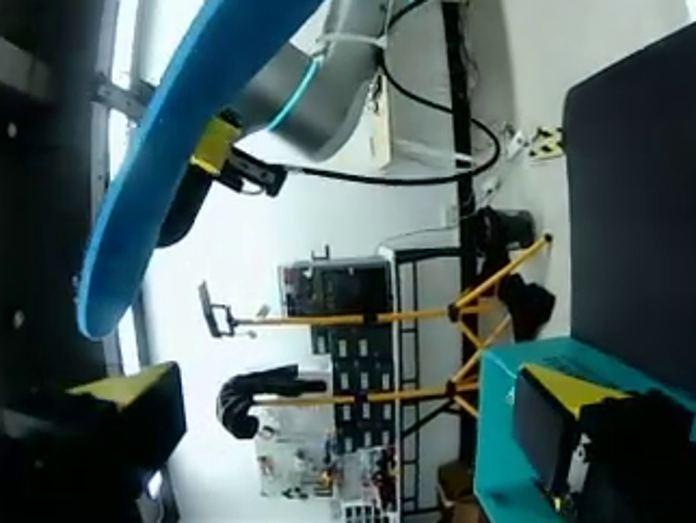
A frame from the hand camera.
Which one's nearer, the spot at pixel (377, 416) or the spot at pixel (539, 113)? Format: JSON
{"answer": "spot at pixel (539, 113)"}

